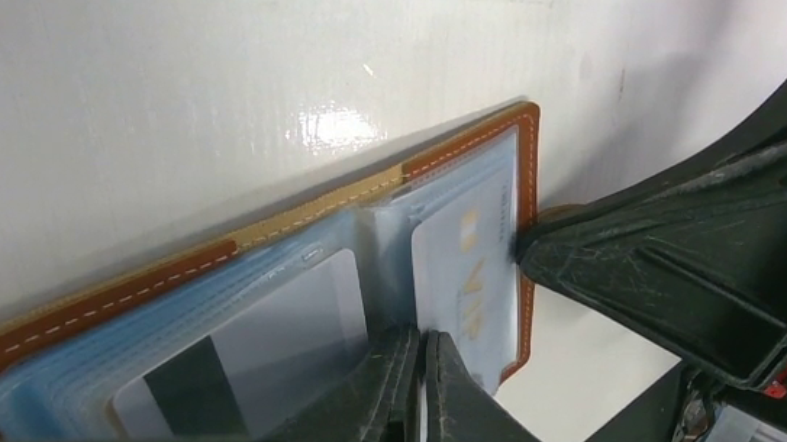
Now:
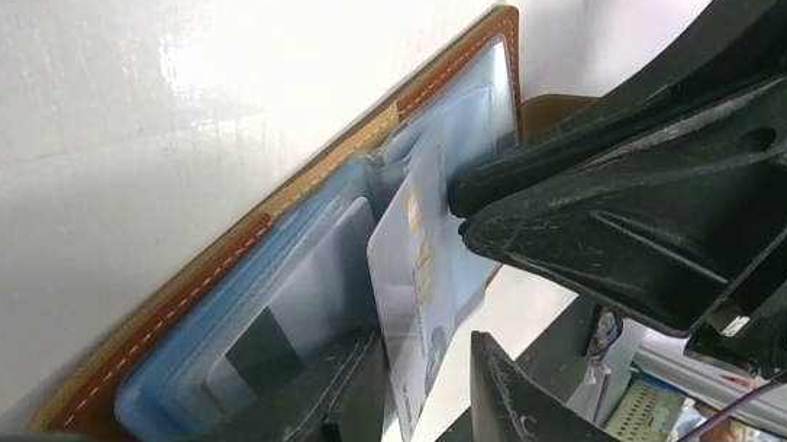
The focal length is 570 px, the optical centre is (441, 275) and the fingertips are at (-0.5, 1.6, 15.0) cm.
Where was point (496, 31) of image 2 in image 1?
[514, 122]
